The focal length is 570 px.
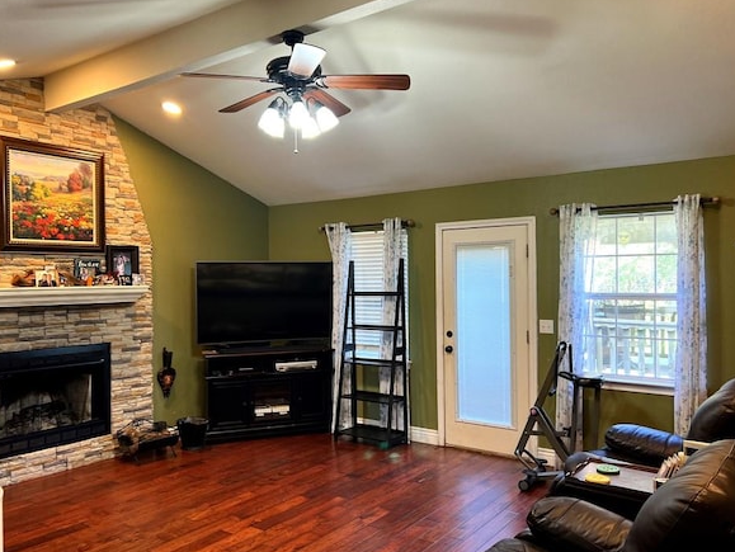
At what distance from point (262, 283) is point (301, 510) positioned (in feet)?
8.31

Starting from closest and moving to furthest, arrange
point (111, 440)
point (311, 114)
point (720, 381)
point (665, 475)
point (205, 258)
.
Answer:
point (665, 475) < point (311, 114) < point (720, 381) < point (111, 440) < point (205, 258)

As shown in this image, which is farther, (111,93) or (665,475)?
(111,93)

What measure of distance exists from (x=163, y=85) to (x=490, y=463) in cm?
414

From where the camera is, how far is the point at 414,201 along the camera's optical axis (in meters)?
5.66

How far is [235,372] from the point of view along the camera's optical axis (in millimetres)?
5652

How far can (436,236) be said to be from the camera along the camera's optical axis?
551cm

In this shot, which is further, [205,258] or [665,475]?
[205,258]

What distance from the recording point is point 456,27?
3.28m

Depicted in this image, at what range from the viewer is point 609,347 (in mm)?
4679

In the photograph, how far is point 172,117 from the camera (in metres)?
5.03

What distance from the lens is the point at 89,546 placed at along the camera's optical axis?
338 centimetres

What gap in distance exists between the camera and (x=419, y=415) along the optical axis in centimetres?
564

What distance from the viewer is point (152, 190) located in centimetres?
550

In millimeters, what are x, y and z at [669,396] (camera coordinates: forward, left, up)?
(4358, -2273, -908)

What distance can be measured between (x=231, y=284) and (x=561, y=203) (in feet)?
10.5

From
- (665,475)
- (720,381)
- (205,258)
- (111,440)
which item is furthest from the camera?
(205,258)

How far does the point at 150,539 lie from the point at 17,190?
2.89m

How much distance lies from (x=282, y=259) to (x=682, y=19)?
4587 millimetres

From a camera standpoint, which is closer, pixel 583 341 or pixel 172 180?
pixel 583 341

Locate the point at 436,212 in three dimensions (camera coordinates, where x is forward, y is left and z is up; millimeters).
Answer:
(5525, -659, 612)

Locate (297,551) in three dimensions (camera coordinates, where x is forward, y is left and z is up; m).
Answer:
(3.32, 0.41, -1.61)

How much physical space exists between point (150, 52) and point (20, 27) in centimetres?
73
